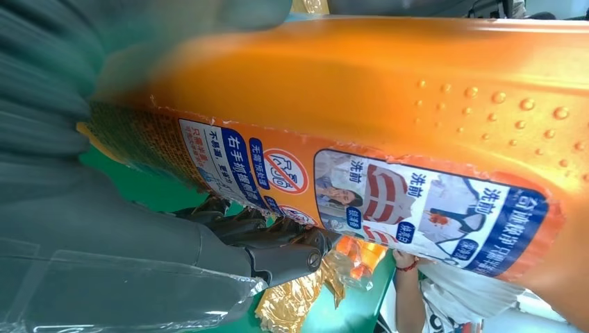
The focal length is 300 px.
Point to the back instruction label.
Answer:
(362,188)

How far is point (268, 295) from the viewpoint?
0.38 m

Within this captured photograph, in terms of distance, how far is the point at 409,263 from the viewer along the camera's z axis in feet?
2.63

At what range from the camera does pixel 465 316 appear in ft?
2.64
